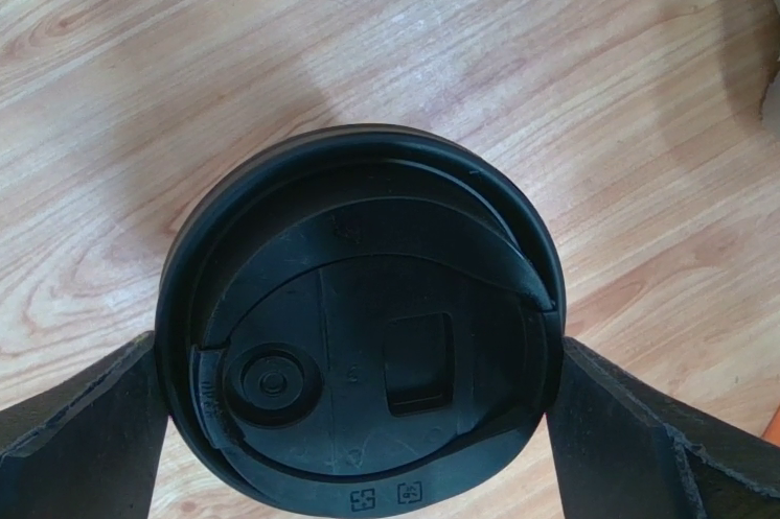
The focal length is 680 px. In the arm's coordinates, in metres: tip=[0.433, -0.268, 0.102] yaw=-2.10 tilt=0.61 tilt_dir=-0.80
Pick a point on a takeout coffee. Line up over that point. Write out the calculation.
Takeout coffee: at (361, 315)
Spot straight below the gripper: (359, 353)
Gap right in the image ≈ -0.003 m
Gap up in the image ≈ 0.017 m
Image right, in the arm's axes = (cos(yaw), sin(yaw)) = (cos(-2.10), sin(-2.10)) = (-0.505, -0.863)
Image up, in the arm's axes = (-sin(yaw), cos(yaw)) = (0.863, -0.505)
Move = gap right · image right + gap up · image up = -0.003 · (-0.505, -0.863) + 0.017 · (0.863, -0.505) = (0.016, -0.006) m
Goal = tip + move = (0.433, -0.268) + (0.016, -0.006) = (0.449, -0.274) m
Length of the move = √(0.016² + (-0.006)²) = 0.017 m
Lined up to begin with (within 0.02 m)? 0.017 < 0.02, so yes
